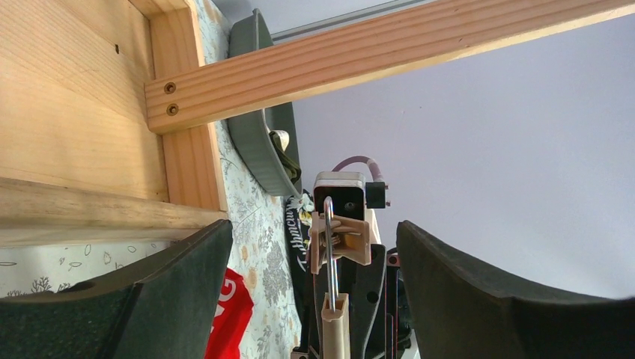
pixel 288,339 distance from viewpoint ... 56 centimeters
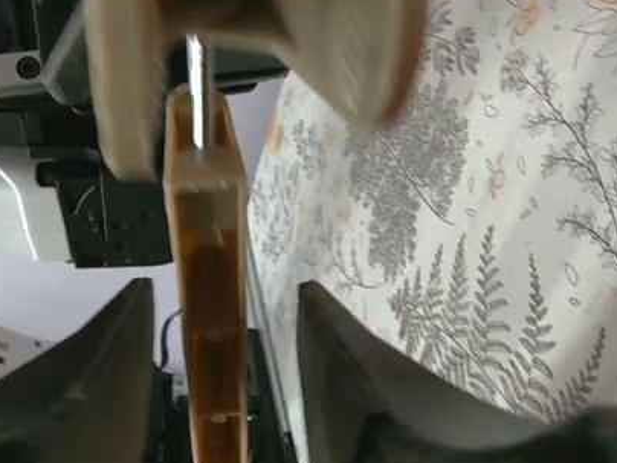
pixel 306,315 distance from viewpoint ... 13 centimeters
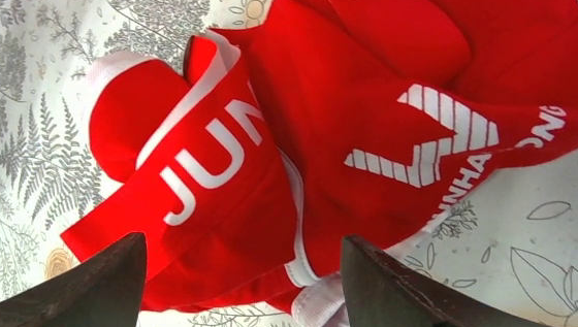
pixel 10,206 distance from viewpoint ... 35 centimeters
